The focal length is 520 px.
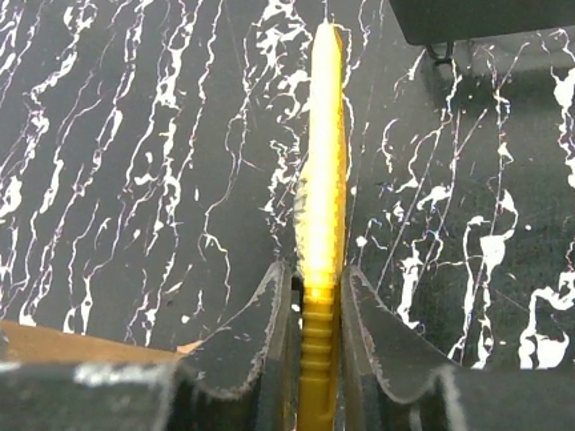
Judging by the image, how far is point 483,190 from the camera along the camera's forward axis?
0.993ft

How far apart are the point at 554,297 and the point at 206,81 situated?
0.319m

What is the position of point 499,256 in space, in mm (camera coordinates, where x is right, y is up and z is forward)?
(119, -23, 285)

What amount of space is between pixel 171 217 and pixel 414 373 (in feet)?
1.161

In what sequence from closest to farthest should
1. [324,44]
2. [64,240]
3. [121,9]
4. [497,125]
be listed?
[324,44] → [497,125] → [64,240] → [121,9]

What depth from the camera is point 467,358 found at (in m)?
0.274

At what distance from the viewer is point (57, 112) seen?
53.1 centimetres

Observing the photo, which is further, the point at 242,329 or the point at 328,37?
the point at 328,37

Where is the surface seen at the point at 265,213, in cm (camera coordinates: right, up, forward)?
(-1.5, 0.1, 37.1)

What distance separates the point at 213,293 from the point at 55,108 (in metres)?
0.297

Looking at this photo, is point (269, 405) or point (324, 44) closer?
point (269, 405)

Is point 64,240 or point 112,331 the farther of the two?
point 64,240

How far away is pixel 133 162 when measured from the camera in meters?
0.453

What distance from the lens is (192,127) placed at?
43.6 centimetres

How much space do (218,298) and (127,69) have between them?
0.866 feet

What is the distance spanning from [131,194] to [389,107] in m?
0.224

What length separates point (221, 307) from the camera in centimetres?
35.9

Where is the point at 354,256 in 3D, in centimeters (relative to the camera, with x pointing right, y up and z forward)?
(4.2, -2.5, 32.7)

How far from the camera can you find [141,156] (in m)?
0.451

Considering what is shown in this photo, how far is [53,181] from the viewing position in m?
0.494

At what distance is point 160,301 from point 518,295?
244 mm

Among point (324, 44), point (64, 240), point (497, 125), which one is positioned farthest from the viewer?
point (64, 240)

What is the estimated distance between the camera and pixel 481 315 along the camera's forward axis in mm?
279
